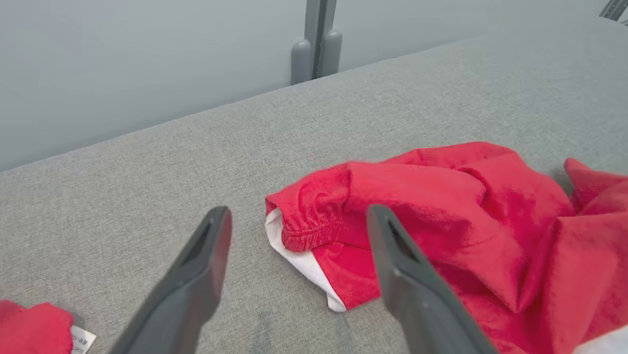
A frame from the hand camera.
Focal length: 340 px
The spot at pixel (29,290) or the spot at pixel (81,134): which one is nearer the camera?
1: the spot at pixel (81,134)
2: the spot at pixel (29,290)
2: the spot at pixel (29,290)
The spot at pixel (294,259) or the spot at pixel (209,186): which one is nearer the camera?
1: the spot at pixel (294,259)
2: the spot at pixel (209,186)
1: the spot at pixel (294,259)
The spot at pixel (496,159) or the spot at pixel (433,54): which one is nearer the camera?
1: the spot at pixel (496,159)
2: the spot at pixel (433,54)
1: the spot at pixel (496,159)
Please determine how far apart the spot at pixel (496,159) and the spot at pixel (81,134) are.
1: 71.3 inches
2: 13.7 inches
3: 23.7 inches
4: 41.1 inches
3: 23.7 inches
Work out how far the spot at pixel (50,289) is from the camera's viewpoint.
1: 31.8 inches
2: 16.9 inches
3: 9.0 inches
3: 9.0 inches
Straight-line distance, the spot at pixel (209,186) to the spot at pixel (294,259)?
1: 2.0 inches
2: 0.5 inches
3: 4.3 inches
4: 1.0 inches
3: 4.3 inches
Taking depth into account, what's the distance between the spot at pixel (50,289) and the spot at pixel (29,290)?
1: 1.0 inches
2: 1.7 inches
3: 0.6 inches
3: 0.6 inches
